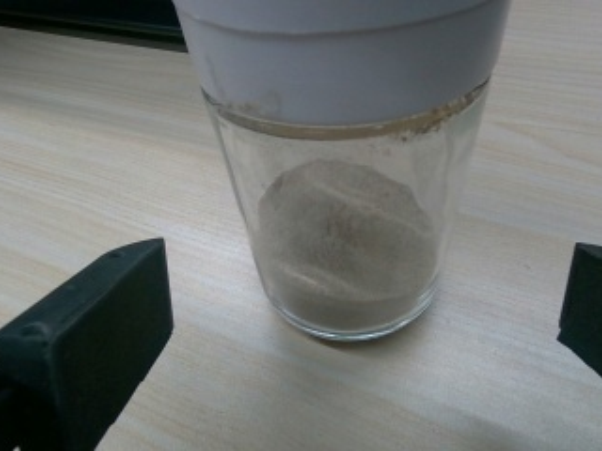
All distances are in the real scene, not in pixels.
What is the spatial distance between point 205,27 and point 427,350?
0.13 metres

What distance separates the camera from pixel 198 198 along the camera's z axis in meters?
0.22

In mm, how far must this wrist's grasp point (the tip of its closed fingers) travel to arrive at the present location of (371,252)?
5

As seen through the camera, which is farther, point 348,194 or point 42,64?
point 42,64

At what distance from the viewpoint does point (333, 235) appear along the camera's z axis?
0.11 m

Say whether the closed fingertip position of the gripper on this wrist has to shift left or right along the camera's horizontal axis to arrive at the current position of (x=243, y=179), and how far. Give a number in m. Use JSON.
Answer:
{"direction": "left", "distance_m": 0.031}

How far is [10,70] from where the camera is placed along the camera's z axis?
34.3cm

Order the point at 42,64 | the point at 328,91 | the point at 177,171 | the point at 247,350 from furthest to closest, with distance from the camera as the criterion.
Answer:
the point at 42,64 → the point at 177,171 → the point at 247,350 → the point at 328,91

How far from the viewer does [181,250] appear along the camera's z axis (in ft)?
0.64

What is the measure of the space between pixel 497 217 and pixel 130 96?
250mm

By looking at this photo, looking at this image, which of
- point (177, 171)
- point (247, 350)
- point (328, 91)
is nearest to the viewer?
point (328, 91)

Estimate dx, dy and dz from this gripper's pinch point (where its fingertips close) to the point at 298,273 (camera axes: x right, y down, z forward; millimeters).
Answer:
(-17, 9, 17)

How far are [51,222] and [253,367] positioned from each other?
0.450 feet

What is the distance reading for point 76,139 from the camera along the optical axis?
26.5 centimetres

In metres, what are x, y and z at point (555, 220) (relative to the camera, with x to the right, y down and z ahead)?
(0.118, -0.002, 0.181)

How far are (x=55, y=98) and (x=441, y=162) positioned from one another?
0.986 feet

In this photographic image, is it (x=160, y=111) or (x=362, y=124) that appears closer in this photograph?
(x=362, y=124)

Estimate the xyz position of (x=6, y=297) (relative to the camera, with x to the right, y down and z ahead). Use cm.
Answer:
(-12.8, 3.2, 18.5)

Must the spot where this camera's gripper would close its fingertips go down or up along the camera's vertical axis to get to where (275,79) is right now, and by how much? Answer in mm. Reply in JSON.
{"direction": "up", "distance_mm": 35}

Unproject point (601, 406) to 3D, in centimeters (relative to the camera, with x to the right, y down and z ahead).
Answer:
(9.8, 6.0, 12.7)

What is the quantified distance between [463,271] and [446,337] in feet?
0.11

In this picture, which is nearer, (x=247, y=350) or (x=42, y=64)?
(x=247, y=350)

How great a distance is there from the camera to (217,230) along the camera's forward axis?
0.20 metres

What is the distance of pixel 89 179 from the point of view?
237 millimetres

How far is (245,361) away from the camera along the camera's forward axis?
0.15m

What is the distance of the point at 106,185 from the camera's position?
23.3cm
